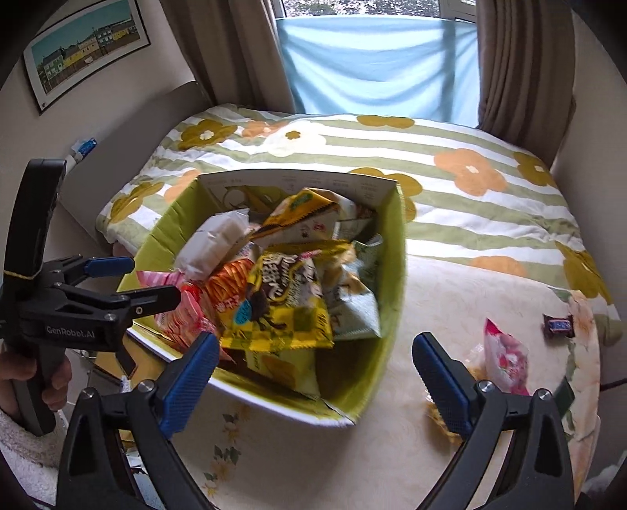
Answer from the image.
Guess how far the green cardboard box seen at (394, 314) is from the lens. (in centimeters)
16.4 centimeters.

quick q: the pink snack bag seen at (504, 359) under 40 centimeters from the cam?
Yes.

At what distance from the camera does the flowered green-striped cover seen at (451, 157) appear? (in centimeters)
70.0 centimeters.

The white bag seen at (214, 243) and point (282, 366): which of them is farther from the lens?
The white bag seen at (214, 243).

Point (387, 230) — depth? (in centimeters)
23.3 centimeters.

Depth of point (414, 324) from the viewer? (in centimeters)
27.0 centimeters.

what depth is point (439, 253) at
(in centimeters)
50.6 centimeters.

Point (119, 338) vs point (269, 299): is the first one nearer the camera?
Yes.

